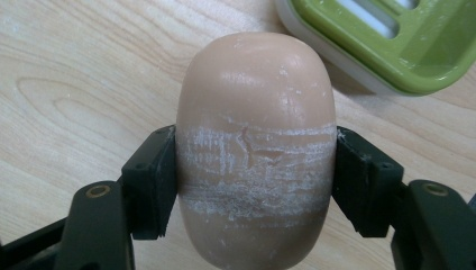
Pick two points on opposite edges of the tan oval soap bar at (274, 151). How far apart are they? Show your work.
Physical span ≈ 5.2 cm
Edge pixels: (176, 151), (333, 151)
Apparent span = 333 - 176 = 157 px
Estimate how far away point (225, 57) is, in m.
0.070
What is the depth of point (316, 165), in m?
0.076
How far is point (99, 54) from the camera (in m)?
0.135
